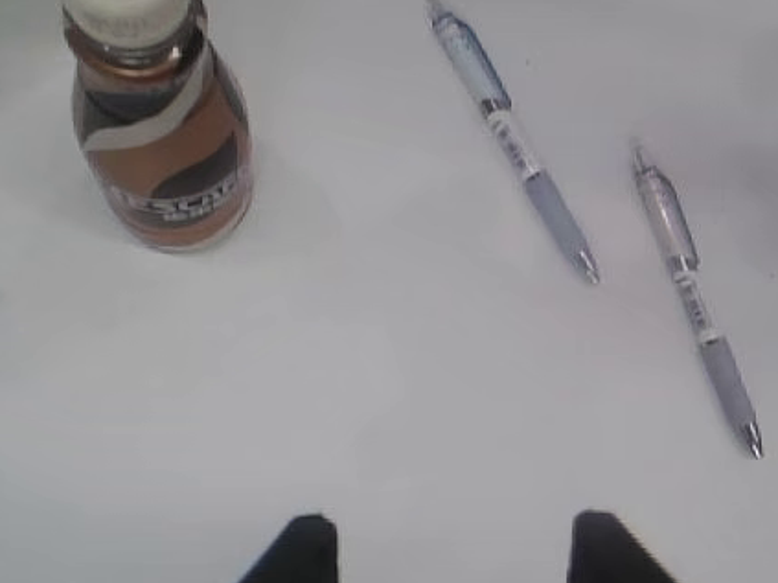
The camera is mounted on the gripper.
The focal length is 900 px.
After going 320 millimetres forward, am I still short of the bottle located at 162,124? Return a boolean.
False

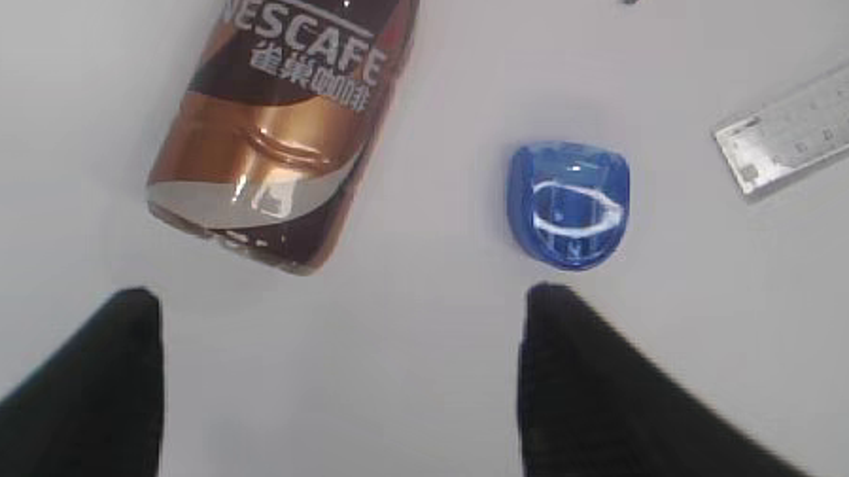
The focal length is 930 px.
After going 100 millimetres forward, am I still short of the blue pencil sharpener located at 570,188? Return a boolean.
True

